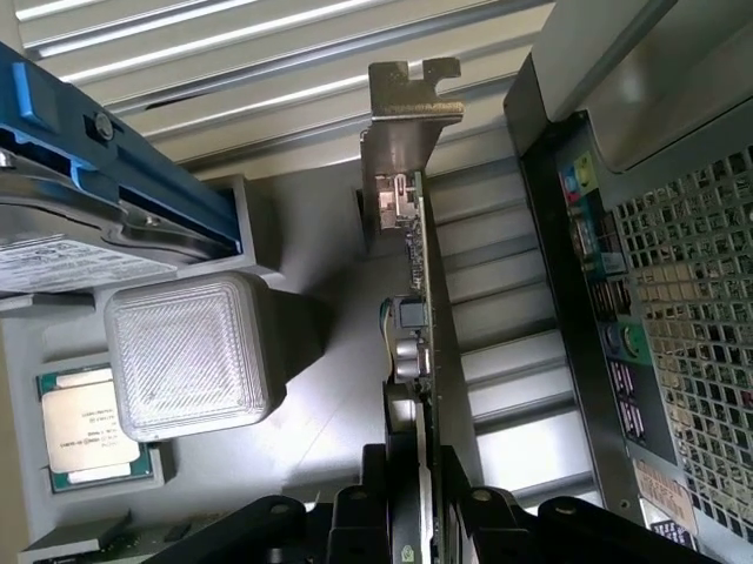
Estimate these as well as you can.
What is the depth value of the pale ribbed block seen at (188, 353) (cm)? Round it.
8
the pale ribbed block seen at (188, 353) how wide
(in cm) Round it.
3
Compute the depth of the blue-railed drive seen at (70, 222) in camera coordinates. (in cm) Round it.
11
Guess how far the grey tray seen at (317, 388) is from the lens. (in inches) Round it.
9
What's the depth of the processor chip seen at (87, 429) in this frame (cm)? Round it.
21
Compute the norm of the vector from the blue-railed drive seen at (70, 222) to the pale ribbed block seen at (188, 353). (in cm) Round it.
6
